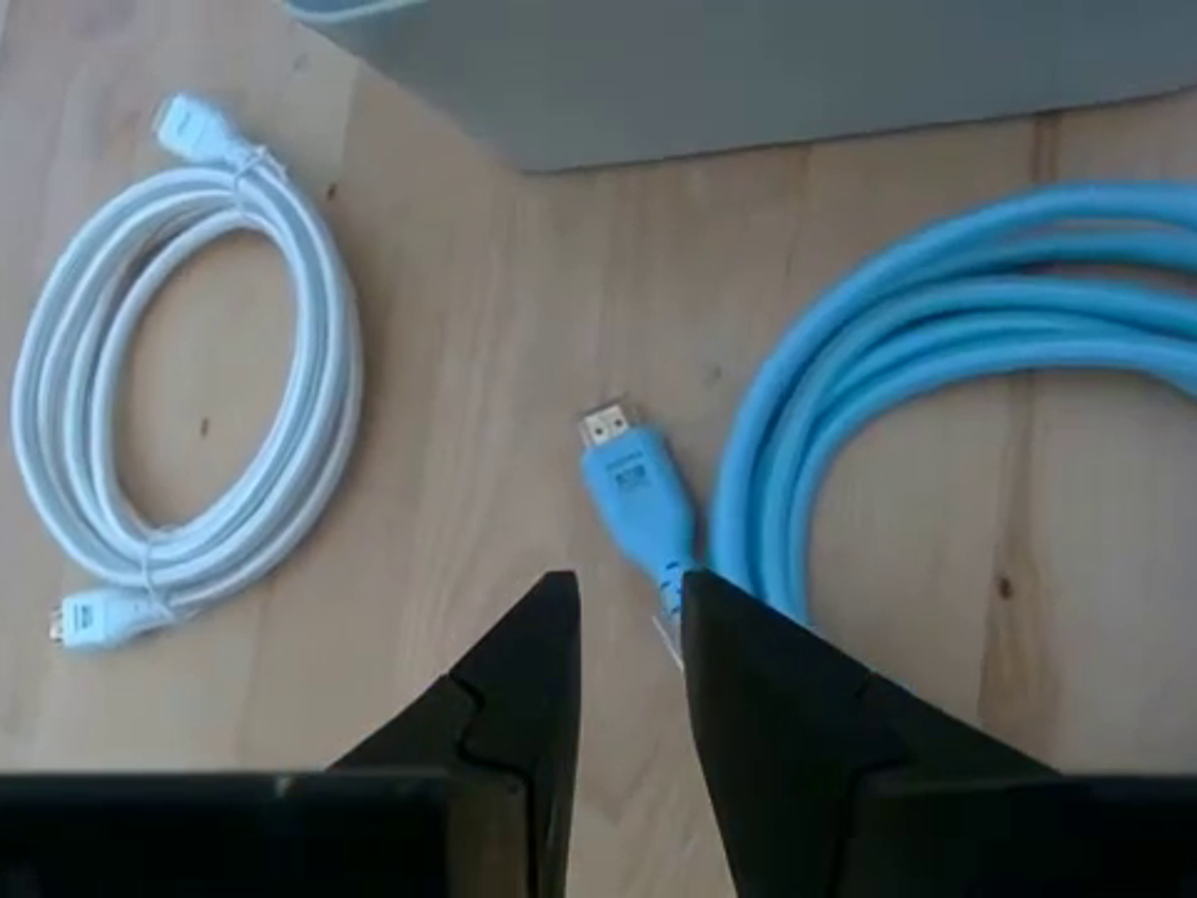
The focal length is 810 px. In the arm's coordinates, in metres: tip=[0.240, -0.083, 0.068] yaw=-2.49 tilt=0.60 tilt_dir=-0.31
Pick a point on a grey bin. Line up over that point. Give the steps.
Grey bin: at (584, 83)
Going straight down, the gripper lands at: (729, 582)
Offset right in the picture ≈ -0.019 m
Offset up in the picture ≈ 0.102 m
Picture right, in the arm's axes = (cos(yaw), sin(yaw)) = (cos(-2.49), sin(-2.49)) = (-0.795, -0.606)
Picture up, in the arm's axes = (-sin(yaw), cos(yaw)) = (0.606, -0.795)
Move = offset right × picture right + offset up × picture up = -0.019 × (-0.795, -0.606) + 0.102 × (0.606, -0.795) = (0.077, -0.070) m
Target = tip + move = (0.240, -0.083) + (0.077, -0.070) = (0.317, -0.153) m
Length of the move = √(0.077² + (-0.070)²) = 0.104 m
Already lined up (within 0.02 m)? 0.104 ≥ 0.02, so no
